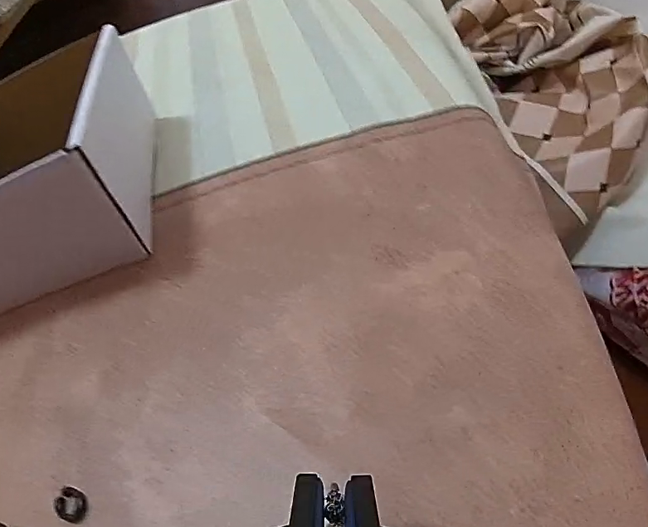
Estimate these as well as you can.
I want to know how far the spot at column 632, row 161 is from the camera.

556 millimeters

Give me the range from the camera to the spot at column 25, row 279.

217 millimeters

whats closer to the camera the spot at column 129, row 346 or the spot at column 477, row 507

the spot at column 477, row 507

